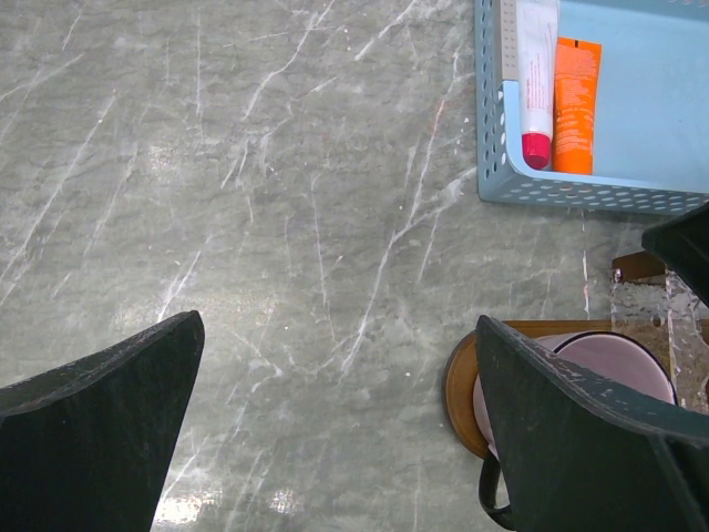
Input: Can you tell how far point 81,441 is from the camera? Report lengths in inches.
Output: 3.3 inches
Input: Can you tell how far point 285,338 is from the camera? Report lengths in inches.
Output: 13.5 inches
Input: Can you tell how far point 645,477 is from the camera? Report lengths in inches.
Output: 2.4 inches
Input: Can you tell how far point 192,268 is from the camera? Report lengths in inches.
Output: 13.3 inches
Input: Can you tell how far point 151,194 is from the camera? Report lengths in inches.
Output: 13.5 inches
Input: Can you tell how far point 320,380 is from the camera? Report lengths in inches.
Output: 13.4 inches
